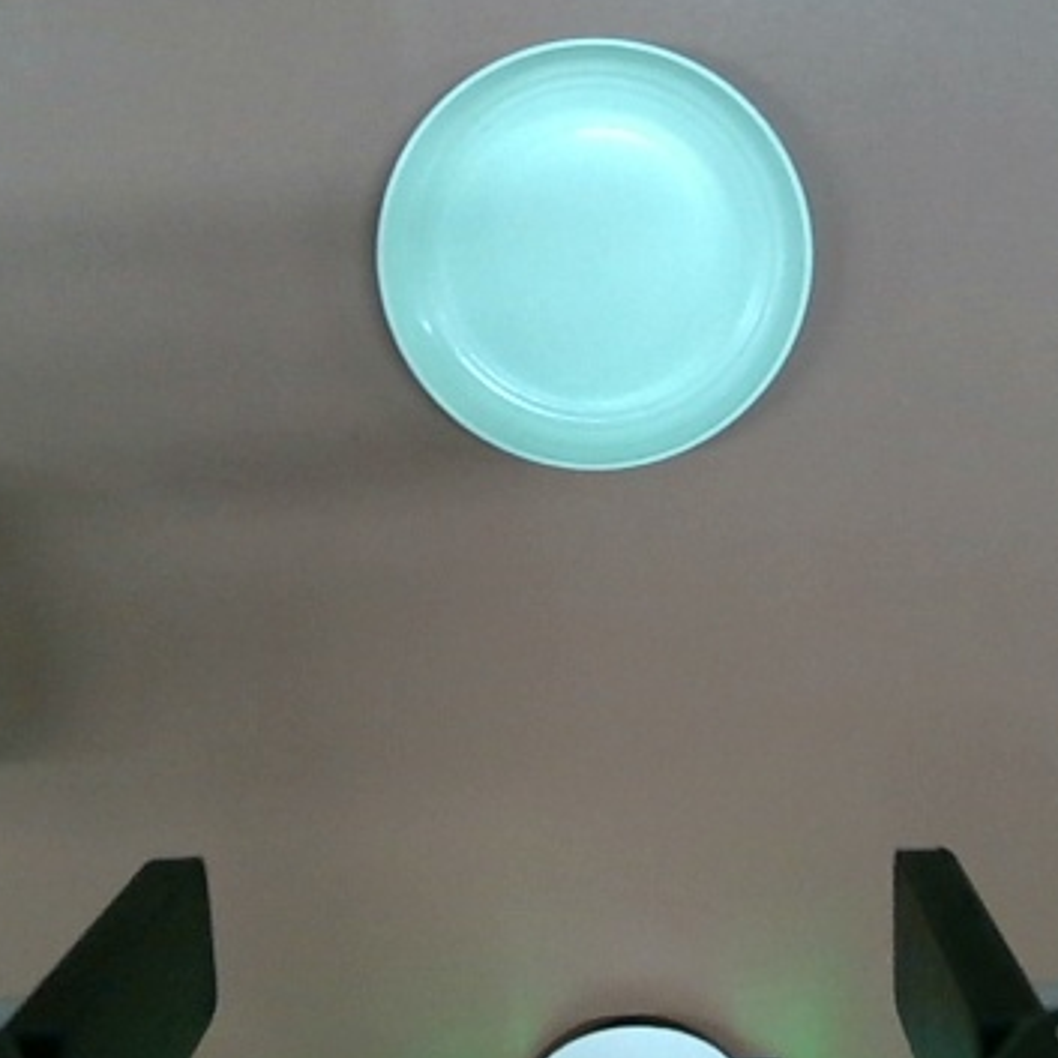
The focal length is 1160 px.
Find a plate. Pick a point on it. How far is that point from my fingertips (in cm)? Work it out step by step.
Where the fingertips would meet: at (564, 839), depth ≈ 15.5 cm
Plate: at (594, 229), depth ≈ 54.0 cm
Forward = object depth - fingertip depth = 54.0 - 15.5 = 38.5 cm
Right of the fingertips ≈ -1.0 cm
Down from the fingertips ≈ -15.3 cm
Total distance = sqrt(forward^2 + right^2 + down^2) = sqrt(38.5^2 + (-1.0)^2 + (-15.3)^2) = 41.4 cm
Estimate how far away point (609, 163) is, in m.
0.530
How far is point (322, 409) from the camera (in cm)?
57.0
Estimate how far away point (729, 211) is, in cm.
53.8
